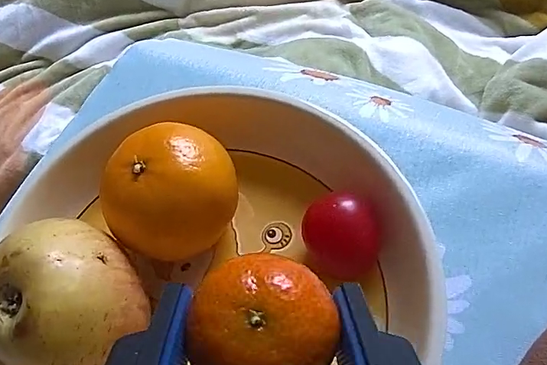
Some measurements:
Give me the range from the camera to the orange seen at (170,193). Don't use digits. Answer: Seventeen centimetres
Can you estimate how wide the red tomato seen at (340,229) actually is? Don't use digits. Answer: Three centimetres
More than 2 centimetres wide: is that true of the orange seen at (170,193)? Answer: Yep
